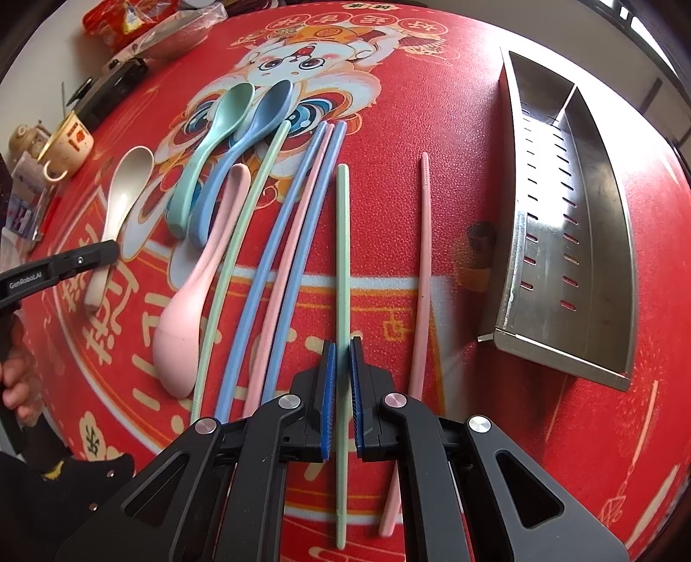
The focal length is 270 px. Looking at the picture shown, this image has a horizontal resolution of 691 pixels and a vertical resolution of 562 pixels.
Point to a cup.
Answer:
[71, 143]

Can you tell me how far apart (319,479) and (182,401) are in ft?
0.30

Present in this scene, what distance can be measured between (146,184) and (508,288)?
277 millimetres

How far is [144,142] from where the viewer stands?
0.686ft

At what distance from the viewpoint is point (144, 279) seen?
156mm

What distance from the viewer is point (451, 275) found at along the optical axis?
5.19 inches

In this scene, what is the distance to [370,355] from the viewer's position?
0.415 feet

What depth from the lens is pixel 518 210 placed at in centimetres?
9.4

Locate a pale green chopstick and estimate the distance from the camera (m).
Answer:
(236, 241), 0.147 m

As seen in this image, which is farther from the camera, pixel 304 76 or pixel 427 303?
pixel 304 76

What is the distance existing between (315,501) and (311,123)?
24.6 cm

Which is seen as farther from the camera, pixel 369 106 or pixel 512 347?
pixel 369 106

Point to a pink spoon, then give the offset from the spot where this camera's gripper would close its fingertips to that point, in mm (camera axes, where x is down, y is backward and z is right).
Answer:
(189, 311), offset (-23, 1, -82)

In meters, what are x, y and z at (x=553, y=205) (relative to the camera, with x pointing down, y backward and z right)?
(-0.056, -0.134, 0.146)

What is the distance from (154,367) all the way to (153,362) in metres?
0.02

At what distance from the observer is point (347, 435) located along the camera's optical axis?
0.380ft

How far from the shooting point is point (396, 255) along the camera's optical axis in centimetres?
13.8

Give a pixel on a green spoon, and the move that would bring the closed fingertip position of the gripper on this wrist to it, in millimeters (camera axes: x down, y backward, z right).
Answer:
[197, 161], offset (-125, -24, -102)

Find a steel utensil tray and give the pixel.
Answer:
[605,281]

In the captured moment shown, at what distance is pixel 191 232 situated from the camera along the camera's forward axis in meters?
0.15

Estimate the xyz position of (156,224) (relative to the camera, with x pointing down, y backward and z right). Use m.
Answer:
(-0.049, -0.168, -0.142)

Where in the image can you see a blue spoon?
[271, 110]

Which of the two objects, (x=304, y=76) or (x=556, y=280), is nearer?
(x=556, y=280)
